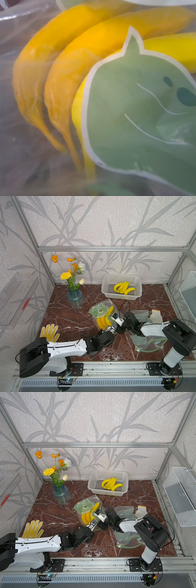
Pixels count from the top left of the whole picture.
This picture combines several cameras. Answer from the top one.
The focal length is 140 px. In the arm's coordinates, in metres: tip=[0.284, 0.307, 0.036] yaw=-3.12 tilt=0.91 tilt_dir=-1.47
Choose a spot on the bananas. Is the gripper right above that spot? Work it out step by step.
Bananas: at (104, 45)
Where the gripper would land: (87, 163)
Error right in the image ≈ 0.018 m
Error up in the image ≈ 0.091 m
Image right, in the arm's axes = (cos(yaw), sin(yaw)) = (cos(-3.12), sin(-3.12)) = (-1.000, -0.022)
Image up, in the arm's axes = (-sin(yaw), cos(yaw)) = (0.022, -1.000)
Move = error right · image right + error up · image up = 0.018 · (-1.000, -0.022) + 0.091 · (0.022, -1.000) = (-0.016, -0.091) m
Target = tip + move = (0.284, 0.307) + (-0.016, -0.091) = (0.268, 0.216) m
Distance to move = √((-0.016)² + (-0.091)²) = 0.092 m
Lined up (within 0.02 m)? 0.092 ≥ 0.02, so no
